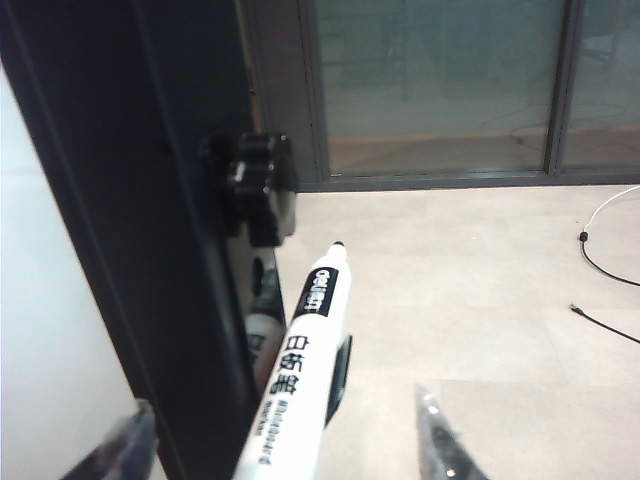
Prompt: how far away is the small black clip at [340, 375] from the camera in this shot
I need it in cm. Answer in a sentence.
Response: Along the camera's viewing axis, the small black clip at [340, 375] is 11.1 centimetres out.

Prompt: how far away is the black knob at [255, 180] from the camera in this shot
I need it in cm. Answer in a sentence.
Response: Along the camera's viewing axis, the black knob at [255, 180] is 8.0 centimetres out.

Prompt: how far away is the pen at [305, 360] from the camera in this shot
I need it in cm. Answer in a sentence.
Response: Along the camera's viewing axis, the pen at [305, 360] is 10.7 centimetres out.

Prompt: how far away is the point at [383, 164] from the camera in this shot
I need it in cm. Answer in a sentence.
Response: Along the camera's viewing axis, the point at [383, 164] is 205.1 centimetres out.

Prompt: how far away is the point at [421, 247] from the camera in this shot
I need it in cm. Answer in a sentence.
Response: Along the camera's viewing axis, the point at [421, 247] is 169.4 centimetres out.

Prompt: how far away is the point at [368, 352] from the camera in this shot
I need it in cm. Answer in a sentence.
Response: Along the camera's viewing axis, the point at [368, 352] is 126.7 centimetres out.

